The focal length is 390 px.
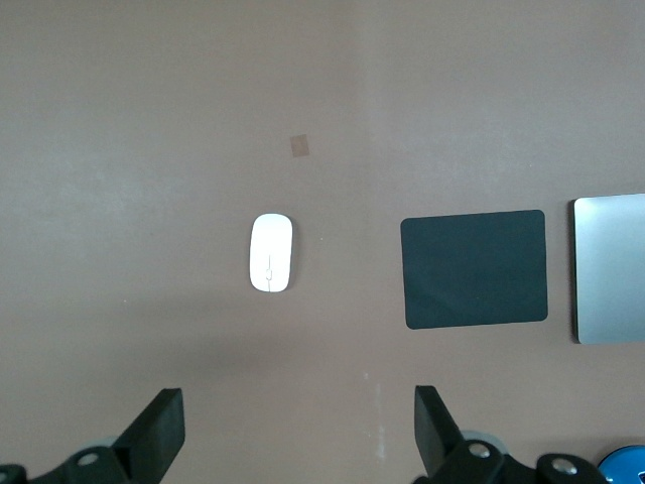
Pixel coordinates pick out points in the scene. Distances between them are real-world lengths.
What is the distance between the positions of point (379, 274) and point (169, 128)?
0.367m

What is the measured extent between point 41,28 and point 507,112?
0.666 metres

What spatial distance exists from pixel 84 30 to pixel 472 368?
741 millimetres

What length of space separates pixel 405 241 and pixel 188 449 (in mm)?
458

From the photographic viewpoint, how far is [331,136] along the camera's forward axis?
1.813ft

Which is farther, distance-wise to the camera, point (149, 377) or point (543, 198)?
point (149, 377)

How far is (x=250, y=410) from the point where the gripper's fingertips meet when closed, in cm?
47.7

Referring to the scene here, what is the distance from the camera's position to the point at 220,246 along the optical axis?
22.46 inches

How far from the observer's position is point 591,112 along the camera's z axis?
541 millimetres

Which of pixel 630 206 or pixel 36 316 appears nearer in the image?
pixel 630 206

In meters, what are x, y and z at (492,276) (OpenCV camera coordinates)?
(0.242, 0.044, 0.565)

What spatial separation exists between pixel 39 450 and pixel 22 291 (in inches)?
9.83

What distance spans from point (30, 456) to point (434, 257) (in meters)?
0.692

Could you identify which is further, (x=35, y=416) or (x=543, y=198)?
(x=35, y=416)

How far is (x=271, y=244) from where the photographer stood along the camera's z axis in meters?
0.561

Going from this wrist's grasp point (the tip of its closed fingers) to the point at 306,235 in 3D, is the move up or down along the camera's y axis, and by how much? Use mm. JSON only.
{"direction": "up", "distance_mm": 78}

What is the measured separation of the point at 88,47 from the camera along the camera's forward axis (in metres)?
0.549

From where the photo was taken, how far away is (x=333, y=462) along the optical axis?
23.39 inches

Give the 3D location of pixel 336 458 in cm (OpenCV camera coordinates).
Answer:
(1.6, 32.4, 59.3)

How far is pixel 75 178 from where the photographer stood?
566 millimetres

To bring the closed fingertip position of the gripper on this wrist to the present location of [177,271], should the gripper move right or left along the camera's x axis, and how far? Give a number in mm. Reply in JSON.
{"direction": "left", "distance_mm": 208}

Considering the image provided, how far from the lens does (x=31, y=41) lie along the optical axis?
21.66 inches

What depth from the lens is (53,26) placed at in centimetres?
54.7

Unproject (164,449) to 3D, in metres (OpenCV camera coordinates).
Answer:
(-0.055, 0.069, 0.133)

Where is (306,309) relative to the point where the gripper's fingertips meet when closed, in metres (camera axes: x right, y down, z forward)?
(-0.017, 0.030, 0.411)
